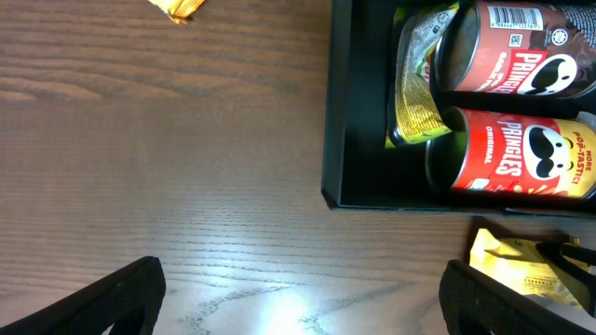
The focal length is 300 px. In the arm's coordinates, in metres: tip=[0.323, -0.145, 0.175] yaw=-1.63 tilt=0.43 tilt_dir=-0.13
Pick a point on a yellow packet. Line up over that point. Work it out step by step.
Yellow packet: pixel (507, 259)
Where the gripper would land: (293, 198)
Error right in the picture ≈ 0.181 m
Error up in the picture ≈ -0.046 m
Picture right, in the arm's axes = (cos(yaw), sin(yaw)) = (cos(-1.63), sin(-1.63)) = (-0.059, -0.998)
Picture up, in the arm's axes = (-sin(yaw), cos(yaw)) = (0.998, -0.059)
Move = error right · picture right + error up · picture up = 0.181 · (-0.059, -0.998) + (-0.046) · (0.998, -0.059) = (-0.057, -0.178) m
Goal = tip + move = (0.323, -0.145) + (-0.057, -0.178) = (0.266, -0.323) m
Distance to move = √((-0.057)² + (-0.178)²) = 0.187 m
Lined up already (within 0.02 m)? 0.187 ≥ 0.02, so no
